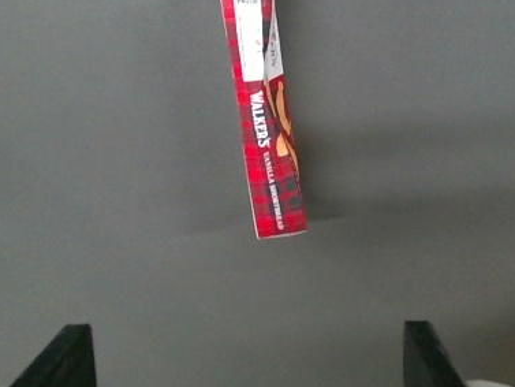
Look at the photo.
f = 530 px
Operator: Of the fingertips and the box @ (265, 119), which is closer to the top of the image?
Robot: The box @ (265, 119) is nearer the top of the image than the fingertips.
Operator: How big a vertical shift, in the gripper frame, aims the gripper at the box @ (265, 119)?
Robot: Just 3.7 cm up.
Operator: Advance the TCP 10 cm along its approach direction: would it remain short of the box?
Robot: Yes.
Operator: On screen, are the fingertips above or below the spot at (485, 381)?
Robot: The fingertips appear above the spot at (485, 381) in the 2D image.
